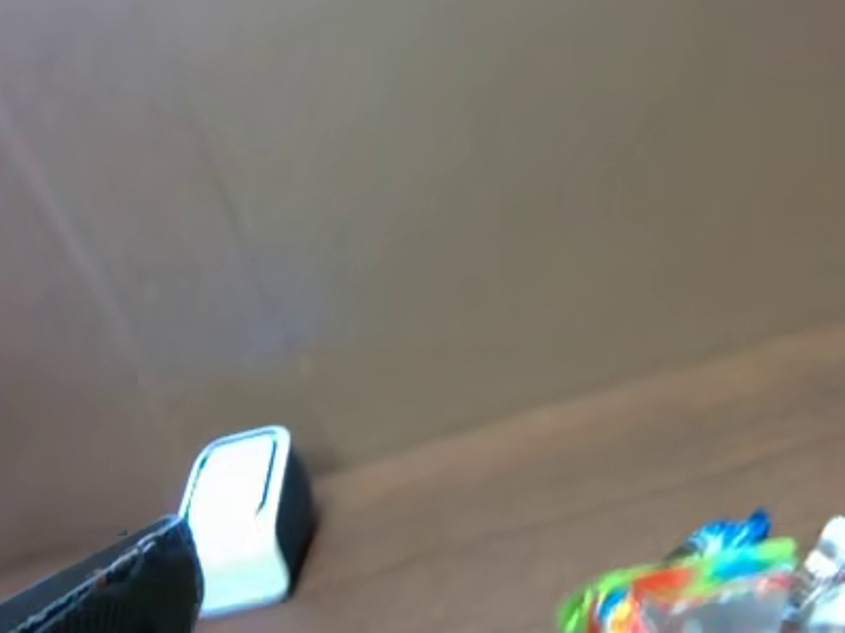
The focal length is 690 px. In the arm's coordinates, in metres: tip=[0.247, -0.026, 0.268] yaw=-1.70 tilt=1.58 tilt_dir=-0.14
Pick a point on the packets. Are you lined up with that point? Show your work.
Packets: at (725, 604)
Going straight down, the gripper lands: below the picture
Error right in the picture ~ 0.038 m
Error up in the picture ~ 0.182 m
Picture right, in the arm's axes = (cos(yaw), sin(yaw)) = (cos(-1.70), sin(-1.70)) = (-0.129, -0.992)
Picture up, in the arm's axes = (-sin(yaw), cos(yaw)) = (0.992, -0.129)
Move = error right * picture right + error up * picture up = 0.038 * (-0.129, -0.992) + 0.182 * (0.992, -0.129) = (0.176, -0.061) m
Goal = tip + move = (0.247, -0.026) + (0.176, -0.061) = (0.423, -0.087) m
Length of the move = sqrt(0.176**2 + (-0.061)**2) = 0.186 m
Lined up (within 0.02 m)? 0.186 >= 0.02, so no
